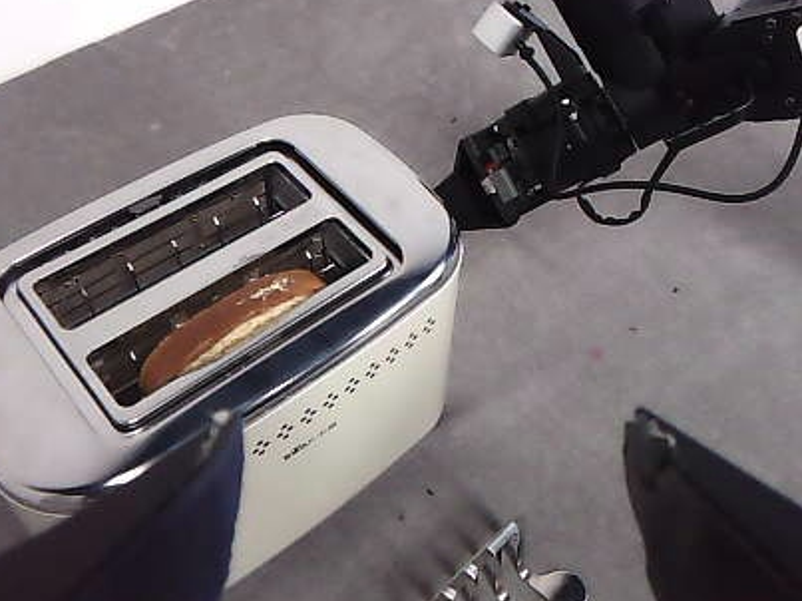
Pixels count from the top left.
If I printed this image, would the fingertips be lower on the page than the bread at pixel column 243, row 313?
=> Yep.
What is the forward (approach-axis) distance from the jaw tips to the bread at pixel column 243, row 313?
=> Approx. 27.3 centimetres.
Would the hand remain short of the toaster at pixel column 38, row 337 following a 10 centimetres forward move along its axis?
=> Yep.
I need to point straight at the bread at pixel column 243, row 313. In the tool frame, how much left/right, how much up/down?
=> Left 9.1 centimetres, down 10.0 centimetres.
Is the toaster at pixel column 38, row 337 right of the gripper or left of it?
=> Left.
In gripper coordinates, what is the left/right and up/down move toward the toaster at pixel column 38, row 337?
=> Left 18.2 centimetres, down 10.7 centimetres.
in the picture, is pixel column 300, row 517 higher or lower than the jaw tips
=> Lower.
